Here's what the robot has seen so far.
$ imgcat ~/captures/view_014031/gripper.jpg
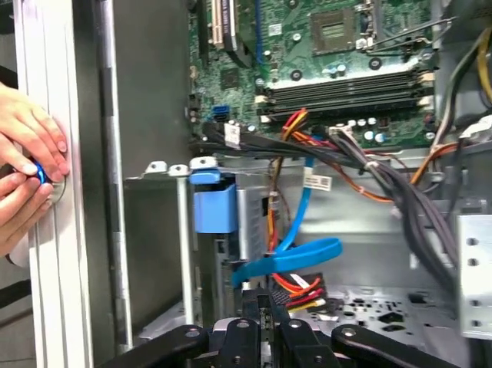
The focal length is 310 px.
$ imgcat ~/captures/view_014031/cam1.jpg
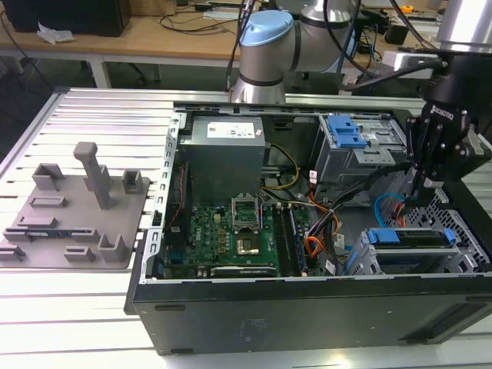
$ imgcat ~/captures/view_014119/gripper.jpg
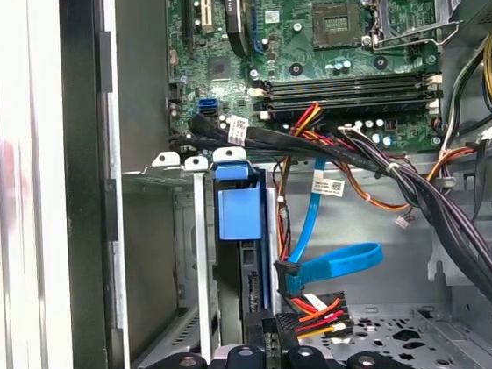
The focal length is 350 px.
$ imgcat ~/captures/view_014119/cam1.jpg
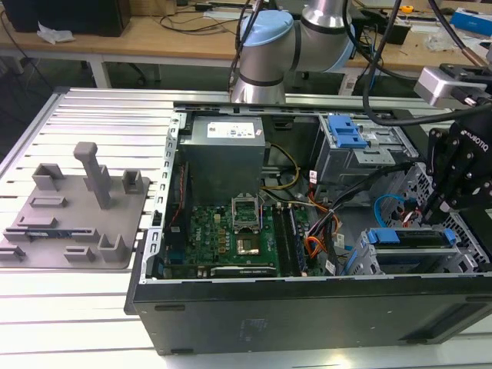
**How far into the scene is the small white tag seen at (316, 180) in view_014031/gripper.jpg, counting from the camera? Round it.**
0.27 m

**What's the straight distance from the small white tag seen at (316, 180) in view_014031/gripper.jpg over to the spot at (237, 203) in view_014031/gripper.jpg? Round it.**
0.10 m

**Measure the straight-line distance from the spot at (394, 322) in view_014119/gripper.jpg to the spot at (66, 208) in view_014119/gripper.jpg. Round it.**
0.27 m

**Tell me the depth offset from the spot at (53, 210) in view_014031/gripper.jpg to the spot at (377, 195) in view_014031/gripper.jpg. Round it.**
-0.15 m

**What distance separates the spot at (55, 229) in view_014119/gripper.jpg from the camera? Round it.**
0.36 m

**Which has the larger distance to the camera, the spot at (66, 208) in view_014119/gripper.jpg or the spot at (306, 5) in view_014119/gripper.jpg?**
The spot at (306, 5) in view_014119/gripper.jpg

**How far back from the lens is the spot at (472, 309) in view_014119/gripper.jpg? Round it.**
0.27 m

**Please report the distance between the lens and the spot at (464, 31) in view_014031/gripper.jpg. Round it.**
0.26 m

